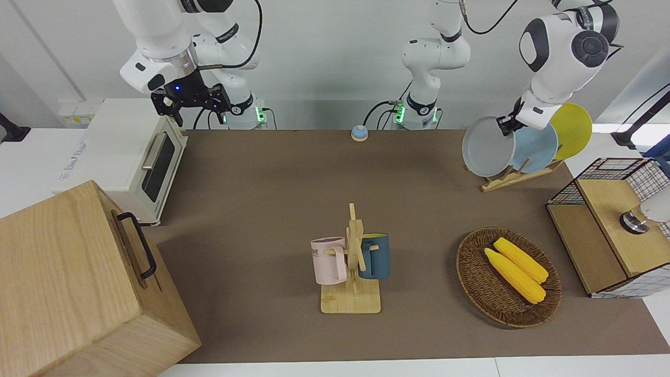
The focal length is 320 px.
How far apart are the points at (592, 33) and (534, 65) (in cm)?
10.6
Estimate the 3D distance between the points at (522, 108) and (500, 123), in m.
0.117
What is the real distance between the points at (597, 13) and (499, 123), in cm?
29.0
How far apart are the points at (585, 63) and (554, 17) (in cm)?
13.4
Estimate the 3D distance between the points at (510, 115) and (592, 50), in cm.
25.2
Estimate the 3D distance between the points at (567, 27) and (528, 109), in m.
0.170
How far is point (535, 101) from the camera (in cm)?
72.9
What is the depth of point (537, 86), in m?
0.709
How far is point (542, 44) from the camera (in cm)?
66.0
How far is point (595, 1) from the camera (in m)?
0.679
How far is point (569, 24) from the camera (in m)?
0.640
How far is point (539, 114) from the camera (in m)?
0.727
